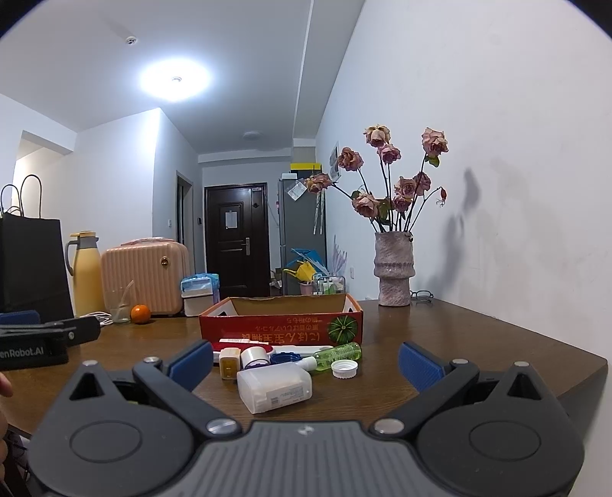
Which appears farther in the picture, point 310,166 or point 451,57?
point 310,166

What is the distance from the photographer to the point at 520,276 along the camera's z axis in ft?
1.815

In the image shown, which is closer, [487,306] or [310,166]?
[487,306]

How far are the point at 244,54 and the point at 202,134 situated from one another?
2.054 m

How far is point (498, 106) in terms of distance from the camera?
1.693 ft

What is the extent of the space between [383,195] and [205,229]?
420.2 cm

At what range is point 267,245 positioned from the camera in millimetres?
5162

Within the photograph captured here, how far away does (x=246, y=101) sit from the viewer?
9.546ft

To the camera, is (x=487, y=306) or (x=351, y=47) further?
(x=351, y=47)

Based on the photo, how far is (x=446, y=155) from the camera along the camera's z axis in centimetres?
82.3

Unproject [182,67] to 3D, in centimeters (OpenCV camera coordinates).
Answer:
(-118.7, -198.4, 196.9)

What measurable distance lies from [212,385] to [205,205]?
5.102 meters

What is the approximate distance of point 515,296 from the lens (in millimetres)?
572

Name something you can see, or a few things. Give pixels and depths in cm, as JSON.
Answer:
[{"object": "green bottle", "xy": [339, 354], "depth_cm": 45.7}, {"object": "frosted white case", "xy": [274, 386], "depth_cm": 32.8}, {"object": "yellow flask", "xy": [86, 275], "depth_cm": 77.6}, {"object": "red cardboard box", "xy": [281, 323], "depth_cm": 54.8}]

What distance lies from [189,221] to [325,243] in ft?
7.617

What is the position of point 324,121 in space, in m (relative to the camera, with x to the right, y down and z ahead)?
(0.200, -1.860, 3.064)

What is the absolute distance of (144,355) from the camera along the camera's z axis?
503 millimetres

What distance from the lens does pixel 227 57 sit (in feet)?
6.435
